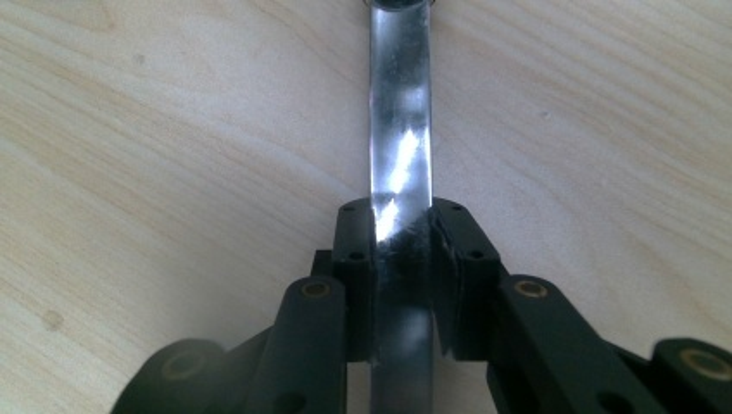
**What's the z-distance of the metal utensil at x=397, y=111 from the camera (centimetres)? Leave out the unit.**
8.6

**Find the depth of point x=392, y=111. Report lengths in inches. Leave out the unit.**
3.4

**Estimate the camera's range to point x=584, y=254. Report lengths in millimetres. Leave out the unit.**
111

